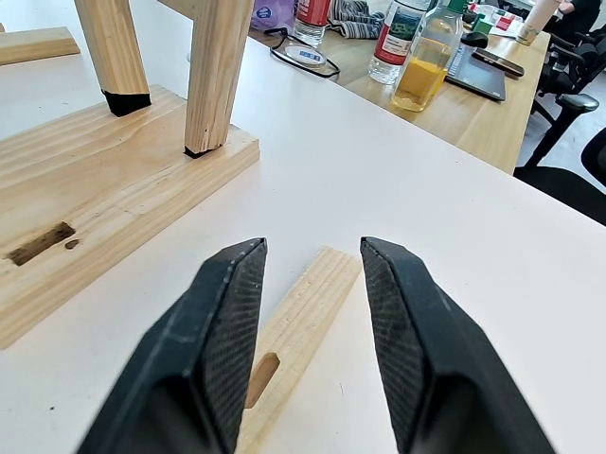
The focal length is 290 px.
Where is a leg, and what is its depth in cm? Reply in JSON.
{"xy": [106, 19], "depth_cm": 23.1}
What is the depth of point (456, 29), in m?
0.44
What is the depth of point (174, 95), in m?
0.32
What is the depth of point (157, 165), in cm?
24.6
